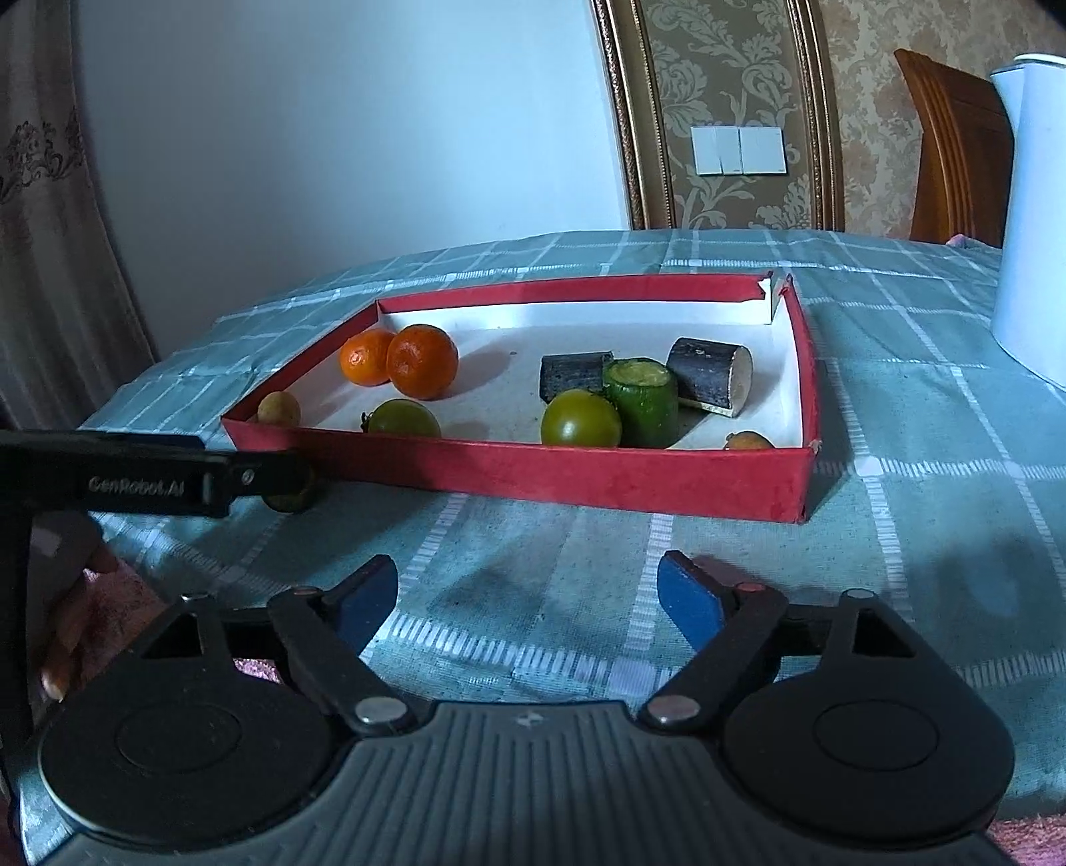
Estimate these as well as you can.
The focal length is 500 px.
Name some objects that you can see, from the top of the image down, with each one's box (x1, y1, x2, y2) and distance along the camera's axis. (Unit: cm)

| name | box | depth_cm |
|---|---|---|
| white wall switch | [740, 126, 787, 175] | 68.9 |
| white wall switch | [691, 126, 722, 175] | 69.4 |
| white wall switch | [715, 126, 744, 175] | 68.7 |
| red cardboard box | [222, 272, 820, 522] | 15.4 |
| orange tangerine | [387, 324, 459, 400] | 27.3 |
| orange tangerine | [339, 328, 395, 386] | 31.2 |
| dark cylindrical vegetable piece | [667, 338, 753, 418] | 20.9 |
| dark cylindrical vegetable piece | [540, 352, 613, 404] | 22.6 |
| dark cylindrical vegetable piece | [603, 358, 680, 448] | 20.6 |
| green round fruit | [541, 389, 622, 448] | 19.8 |
| green round fruit | [362, 398, 441, 438] | 22.3 |
| brown nut | [724, 431, 775, 450] | 17.2 |
| green round fruit | [262, 470, 319, 514] | 22.7 |

